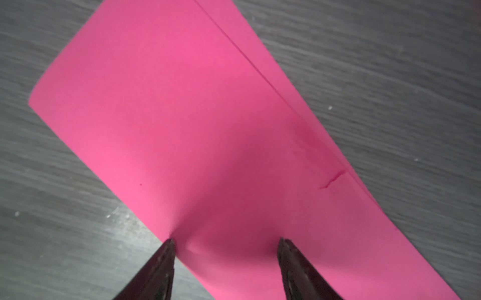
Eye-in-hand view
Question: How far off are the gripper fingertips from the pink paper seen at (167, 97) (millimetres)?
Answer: around 84 mm

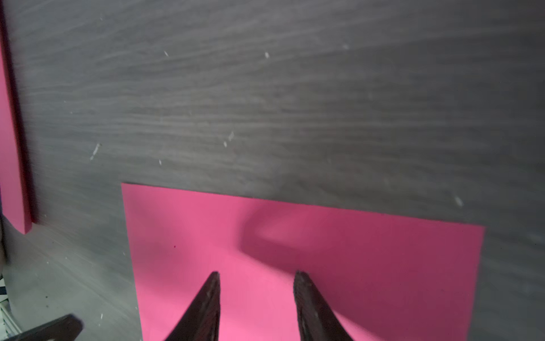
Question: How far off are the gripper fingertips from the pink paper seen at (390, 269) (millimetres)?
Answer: around 56 mm

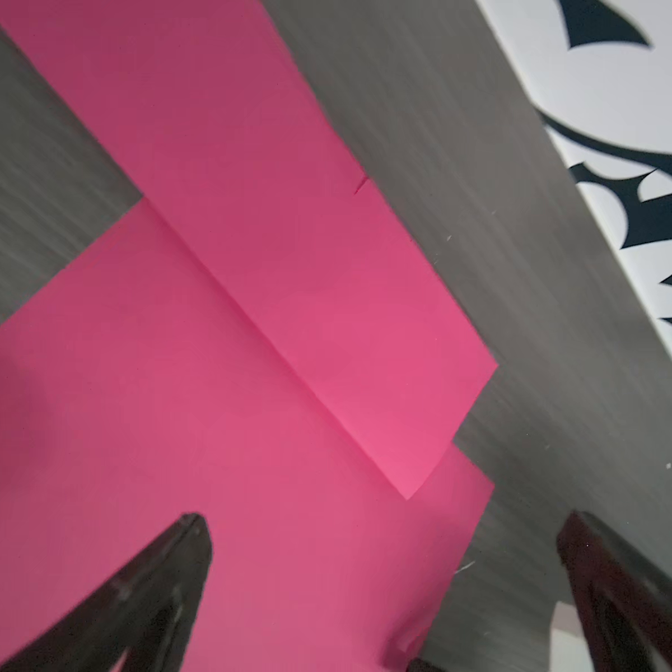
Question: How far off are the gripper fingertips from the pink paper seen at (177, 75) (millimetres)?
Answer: around 208 mm

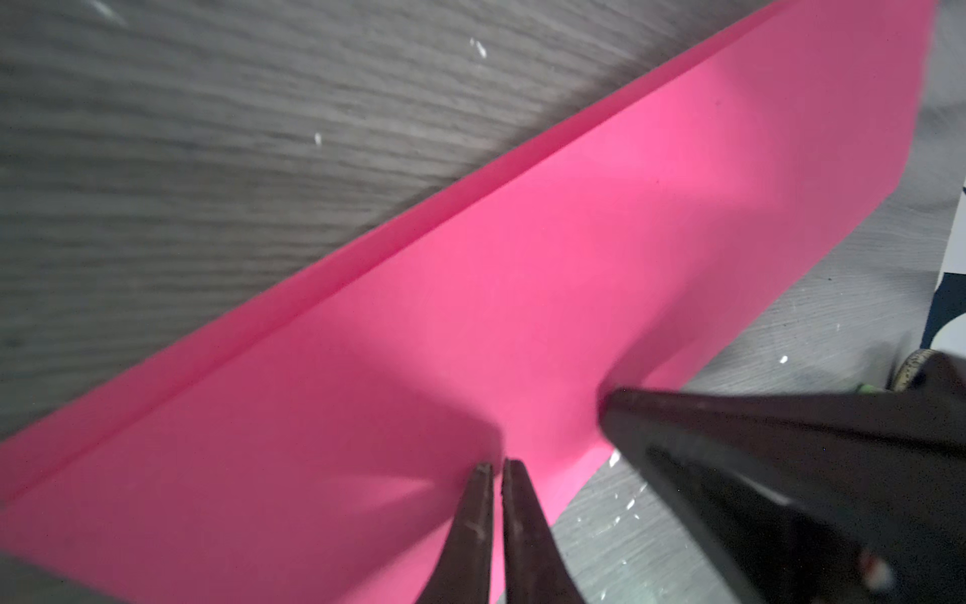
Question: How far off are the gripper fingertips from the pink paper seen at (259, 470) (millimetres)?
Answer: around 57 mm

